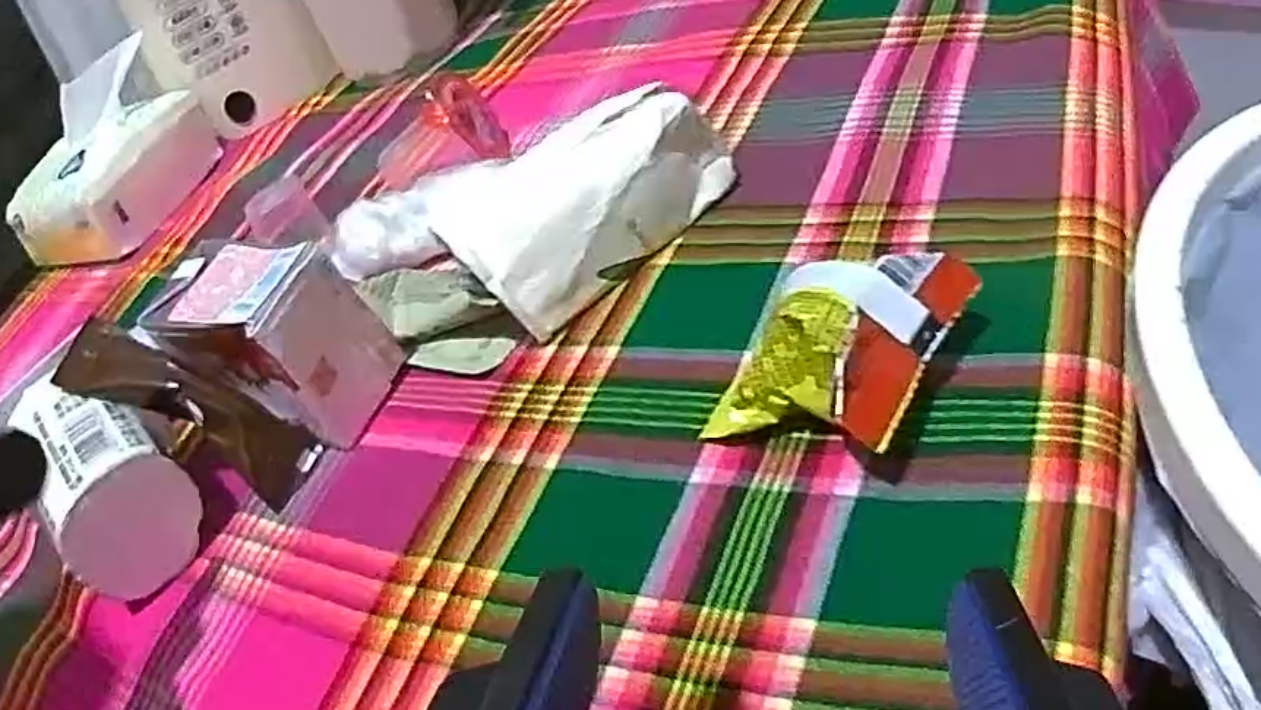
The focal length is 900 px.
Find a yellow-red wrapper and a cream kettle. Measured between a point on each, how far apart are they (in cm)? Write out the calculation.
Yellow-red wrapper: pixel (847, 366), depth ≈ 18.4 cm
Cream kettle: pixel (204, 15), depth ≈ 41.9 cm
Gap in the image plane ≈ 39.8 cm
Depth gap = 41.9 - 18.4 = 23.5 cm
Distance = sqrt(gap in the image plane^2 + depth gap^2) = sqrt(39.8^2 + 23.5^2) = 46.2 cm
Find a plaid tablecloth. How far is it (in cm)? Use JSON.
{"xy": [891, 73], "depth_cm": 31.9}
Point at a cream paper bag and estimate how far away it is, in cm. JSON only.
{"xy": [584, 213], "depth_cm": 25.1}
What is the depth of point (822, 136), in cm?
30.0
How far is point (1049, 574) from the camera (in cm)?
16.6
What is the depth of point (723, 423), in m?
0.211
